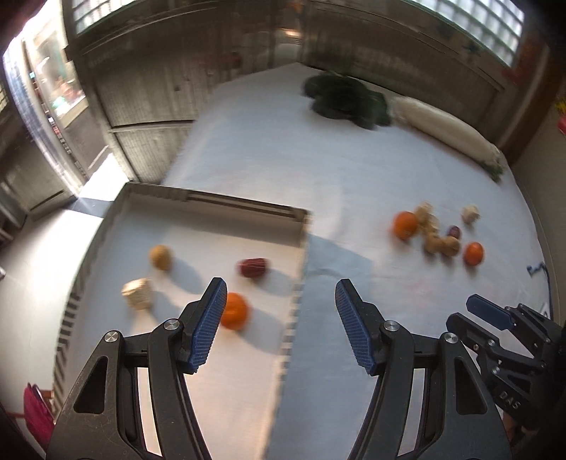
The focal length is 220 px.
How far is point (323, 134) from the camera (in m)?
0.317
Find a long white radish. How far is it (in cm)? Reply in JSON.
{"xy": [447, 128], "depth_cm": 31.5}
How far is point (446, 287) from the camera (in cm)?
20.1
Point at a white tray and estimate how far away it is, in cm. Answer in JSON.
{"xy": [212, 197], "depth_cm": 20.8}
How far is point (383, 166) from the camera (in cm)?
29.0
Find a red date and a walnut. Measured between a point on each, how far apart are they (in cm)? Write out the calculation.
Red date: pixel (254, 266), depth ~ 18.9 cm
Walnut: pixel (161, 257), depth ~ 18.5 cm
Offset across the image ~ 9.1 cm
Depth offset = 18.9 - 18.5 = 0.4 cm
Total distance = sqrt(offset across the image**2 + depth offset**2) = sqrt(9.1**2 + 0.4**2) = 9.1 cm
